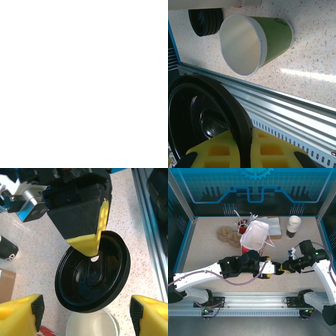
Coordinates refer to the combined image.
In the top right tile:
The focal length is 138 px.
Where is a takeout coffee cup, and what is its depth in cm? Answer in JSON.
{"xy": [274, 34], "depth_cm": 19.0}
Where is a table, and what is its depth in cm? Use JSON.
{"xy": [326, 42], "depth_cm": 20.9}
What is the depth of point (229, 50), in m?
0.23
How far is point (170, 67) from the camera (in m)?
0.76
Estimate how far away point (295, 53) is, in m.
0.25
